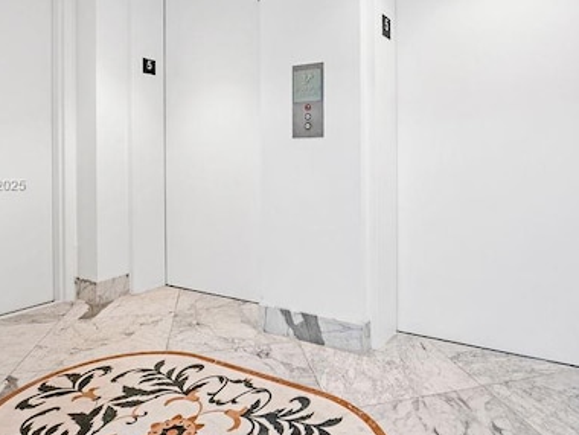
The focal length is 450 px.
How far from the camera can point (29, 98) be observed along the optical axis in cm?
306

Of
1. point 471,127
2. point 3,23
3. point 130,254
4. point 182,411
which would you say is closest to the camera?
point 182,411

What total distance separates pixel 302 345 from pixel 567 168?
1.59 meters

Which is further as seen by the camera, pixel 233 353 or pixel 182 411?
pixel 233 353

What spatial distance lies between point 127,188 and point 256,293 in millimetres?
1242

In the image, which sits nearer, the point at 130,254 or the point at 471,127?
the point at 471,127

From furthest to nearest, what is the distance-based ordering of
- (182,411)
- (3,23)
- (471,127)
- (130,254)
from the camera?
(130,254)
(3,23)
(471,127)
(182,411)

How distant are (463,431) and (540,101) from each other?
150cm

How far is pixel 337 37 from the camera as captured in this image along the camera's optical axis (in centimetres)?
224

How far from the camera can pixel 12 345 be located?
2.58 metres

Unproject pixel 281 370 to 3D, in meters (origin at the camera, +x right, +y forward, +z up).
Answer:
(-0.03, 2.19, -0.71)

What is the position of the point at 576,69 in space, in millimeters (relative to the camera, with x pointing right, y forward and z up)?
(1334, 1975, 686)

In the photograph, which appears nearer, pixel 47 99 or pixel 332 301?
pixel 332 301

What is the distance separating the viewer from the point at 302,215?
2.47 m

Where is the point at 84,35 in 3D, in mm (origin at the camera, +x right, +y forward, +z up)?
(-1428, 3158, 1277)

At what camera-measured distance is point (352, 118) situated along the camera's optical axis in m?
2.23

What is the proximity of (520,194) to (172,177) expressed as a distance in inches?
96.8

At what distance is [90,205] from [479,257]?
2572 mm

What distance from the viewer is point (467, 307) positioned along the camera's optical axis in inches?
93.2

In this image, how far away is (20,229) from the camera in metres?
3.13

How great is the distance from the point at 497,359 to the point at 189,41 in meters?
2.88

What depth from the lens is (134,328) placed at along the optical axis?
2784mm

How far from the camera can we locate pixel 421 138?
242cm
